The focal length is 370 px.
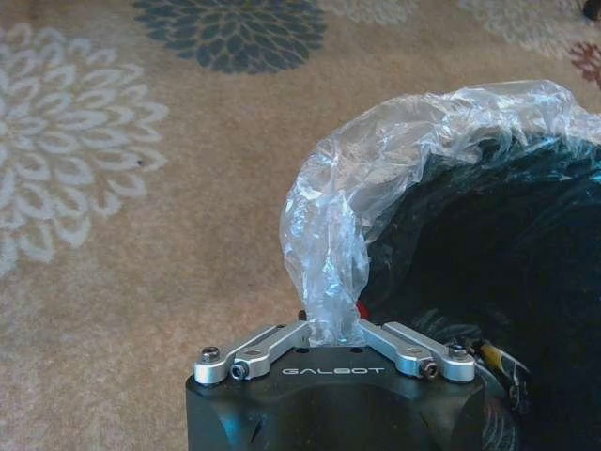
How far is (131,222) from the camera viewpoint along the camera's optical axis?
48.6 centimetres

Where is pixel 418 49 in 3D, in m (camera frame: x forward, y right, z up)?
(0.809, 0.255, 0.399)

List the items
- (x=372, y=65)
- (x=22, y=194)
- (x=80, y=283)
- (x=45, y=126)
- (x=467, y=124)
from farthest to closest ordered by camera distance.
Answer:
(x=372, y=65), (x=45, y=126), (x=22, y=194), (x=80, y=283), (x=467, y=124)

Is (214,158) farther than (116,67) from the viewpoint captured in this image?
No

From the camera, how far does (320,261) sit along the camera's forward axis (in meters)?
0.154

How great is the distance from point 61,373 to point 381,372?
405mm

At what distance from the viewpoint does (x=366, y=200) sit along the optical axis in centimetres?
15.8

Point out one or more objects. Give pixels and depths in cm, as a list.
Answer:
- thin translucent grey plastic liner (376,179): 15.8 cm

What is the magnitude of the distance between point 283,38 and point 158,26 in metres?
0.233

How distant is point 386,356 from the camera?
0.431 ft

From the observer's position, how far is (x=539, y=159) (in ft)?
0.656

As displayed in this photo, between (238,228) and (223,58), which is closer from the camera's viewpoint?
(238,228)

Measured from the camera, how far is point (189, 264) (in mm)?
476

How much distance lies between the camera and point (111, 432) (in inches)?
14.78

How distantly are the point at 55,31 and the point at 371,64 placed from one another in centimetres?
57.0

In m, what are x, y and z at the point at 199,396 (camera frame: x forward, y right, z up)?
(0.115, -0.032, -0.052)

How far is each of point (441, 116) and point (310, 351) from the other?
124 millimetres

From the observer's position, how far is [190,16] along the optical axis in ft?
2.305
